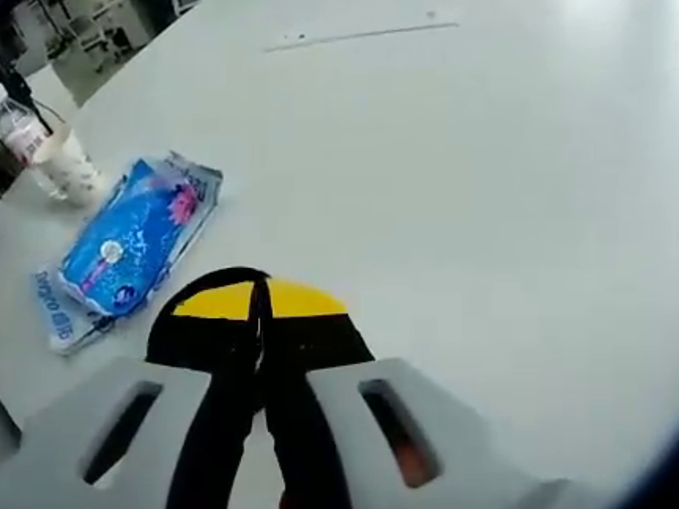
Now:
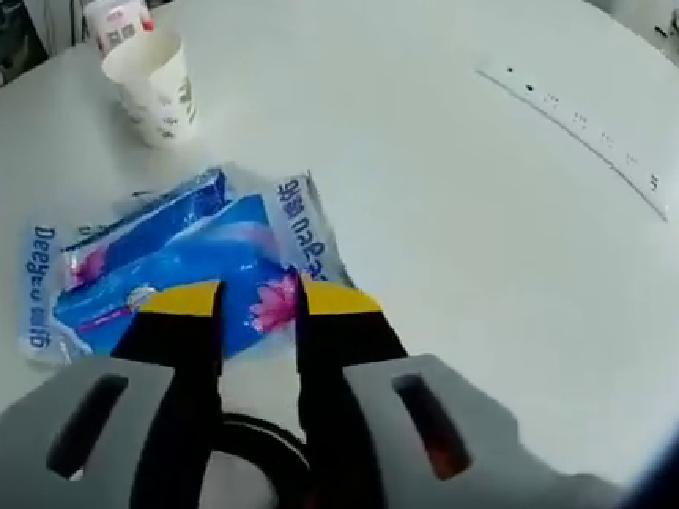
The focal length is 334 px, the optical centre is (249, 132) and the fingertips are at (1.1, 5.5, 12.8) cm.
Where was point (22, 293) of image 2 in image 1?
[40, 309]
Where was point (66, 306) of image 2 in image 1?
[67, 272]
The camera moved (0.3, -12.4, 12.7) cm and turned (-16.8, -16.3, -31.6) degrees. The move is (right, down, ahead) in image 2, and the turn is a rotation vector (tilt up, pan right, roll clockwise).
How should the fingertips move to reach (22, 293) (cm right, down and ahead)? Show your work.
In image 1: (40, 309)
Lens distortion: too large to triangulate
Depth by eye: about 16.3 cm
Right of the camera: about -14.9 cm
Down from the camera: about 10.7 cm
From the fingertips = (right, down, depth) - fingertips = (-14.9, 10.7, 16.3) - (1.1, 5.5, 12.8) = (-16.0, 5.2, 3.5) cm
Between the fingers? no
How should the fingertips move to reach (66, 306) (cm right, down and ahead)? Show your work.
In image 1: (67, 272)
Lens distortion: too large to triangulate
Depth by eye: about 14.0 cm
Right of the camera: about -9.7 cm
Down from the camera: about 9.3 cm
From the fingertips = (right, down, depth) - fingertips = (-9.7, 9.3, 14.0) - (1.1, 5.5, 12.8) = (-10.8, 3.8, 1.2) cm
Between the fingers? no
